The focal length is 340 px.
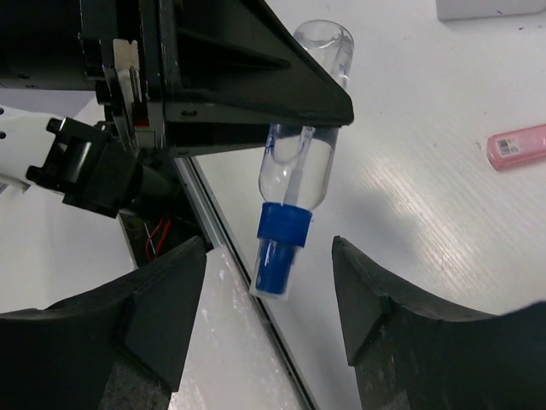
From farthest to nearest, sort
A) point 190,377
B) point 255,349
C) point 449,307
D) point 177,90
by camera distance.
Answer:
point 190,377
point 255,349
point 177,90
point 449,307

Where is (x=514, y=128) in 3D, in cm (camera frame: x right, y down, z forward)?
(19.3, -6.1, 27.4)

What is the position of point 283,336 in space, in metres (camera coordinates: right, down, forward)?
(0.003, 0.124, 0.310)

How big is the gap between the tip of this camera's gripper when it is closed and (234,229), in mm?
229

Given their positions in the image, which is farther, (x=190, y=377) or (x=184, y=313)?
(x=190, y=377)

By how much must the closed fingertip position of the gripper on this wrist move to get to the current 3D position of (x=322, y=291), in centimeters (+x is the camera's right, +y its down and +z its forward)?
(4.4, 6.2, 15.7)

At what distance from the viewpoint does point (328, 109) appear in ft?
0.462

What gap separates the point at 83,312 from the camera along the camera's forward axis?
0.216 feet

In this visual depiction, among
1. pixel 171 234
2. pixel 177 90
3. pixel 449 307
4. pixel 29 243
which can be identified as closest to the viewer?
pixel 449 307

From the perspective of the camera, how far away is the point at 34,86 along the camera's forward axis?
12.9 cm

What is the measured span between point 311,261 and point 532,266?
6.81 inches

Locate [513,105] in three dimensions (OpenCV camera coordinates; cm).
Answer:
(19.6, -8.2, 28.0)

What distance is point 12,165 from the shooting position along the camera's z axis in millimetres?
283

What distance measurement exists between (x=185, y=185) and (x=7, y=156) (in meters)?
0.179

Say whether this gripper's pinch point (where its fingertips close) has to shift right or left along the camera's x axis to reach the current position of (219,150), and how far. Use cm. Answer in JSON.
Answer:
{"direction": "left", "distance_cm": 2.5}

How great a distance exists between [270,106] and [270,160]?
2.6cm

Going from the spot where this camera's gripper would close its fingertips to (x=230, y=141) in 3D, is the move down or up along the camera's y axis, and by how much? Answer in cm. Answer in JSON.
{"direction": "up", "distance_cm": 4.9}

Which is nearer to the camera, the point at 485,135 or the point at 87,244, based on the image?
the point at 485,135

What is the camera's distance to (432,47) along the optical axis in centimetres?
33.0

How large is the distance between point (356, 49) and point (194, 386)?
394 millimetres

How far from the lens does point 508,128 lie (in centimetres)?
27.6

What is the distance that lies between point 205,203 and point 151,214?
0.213 feet

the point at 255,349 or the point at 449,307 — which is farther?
the point at 255,349

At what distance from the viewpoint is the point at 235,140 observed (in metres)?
0.166

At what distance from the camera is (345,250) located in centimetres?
12.2

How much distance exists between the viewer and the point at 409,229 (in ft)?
0.944

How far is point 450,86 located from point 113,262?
44.8 centimetres
